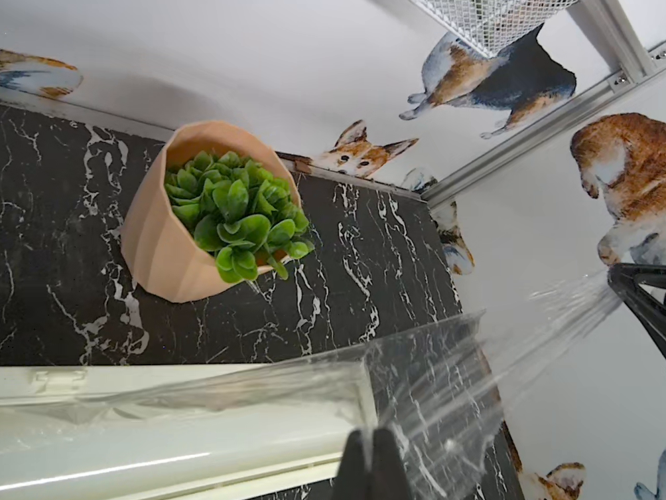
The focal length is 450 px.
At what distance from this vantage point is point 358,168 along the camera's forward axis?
73.6cm

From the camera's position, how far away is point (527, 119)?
0.72m

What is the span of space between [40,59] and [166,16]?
0.393 feet

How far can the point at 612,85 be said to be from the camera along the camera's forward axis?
64.9cm

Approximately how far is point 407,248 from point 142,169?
1.413 feet

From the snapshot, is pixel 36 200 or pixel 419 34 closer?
pixel 36 200

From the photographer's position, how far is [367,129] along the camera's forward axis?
64.1 centimetres

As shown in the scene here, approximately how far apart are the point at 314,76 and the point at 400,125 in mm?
186

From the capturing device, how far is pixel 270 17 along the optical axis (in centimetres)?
42.6

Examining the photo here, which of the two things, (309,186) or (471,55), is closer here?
(471,55)

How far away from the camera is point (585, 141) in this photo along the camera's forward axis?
2.279 ft

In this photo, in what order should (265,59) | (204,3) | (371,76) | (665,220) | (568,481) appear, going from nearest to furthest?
(204,3) < (265,59) < (371,76) < (665,220) < (568,481)

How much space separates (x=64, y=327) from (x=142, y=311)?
0.199ft

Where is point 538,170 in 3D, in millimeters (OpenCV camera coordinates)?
(365, -133, 750)

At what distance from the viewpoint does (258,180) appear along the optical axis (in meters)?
0.38

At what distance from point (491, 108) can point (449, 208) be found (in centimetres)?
24.2

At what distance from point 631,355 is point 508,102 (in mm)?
402

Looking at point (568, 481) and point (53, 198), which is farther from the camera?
point (568, 481)

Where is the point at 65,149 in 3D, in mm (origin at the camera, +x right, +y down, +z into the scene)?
(-245, -90, 430)

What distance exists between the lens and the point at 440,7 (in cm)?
28.3

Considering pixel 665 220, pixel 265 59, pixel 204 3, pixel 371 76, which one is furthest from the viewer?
pixel 665 220

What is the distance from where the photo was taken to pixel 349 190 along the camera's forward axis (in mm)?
697

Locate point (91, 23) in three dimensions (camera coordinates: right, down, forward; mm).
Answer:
(-209, -187, 393)
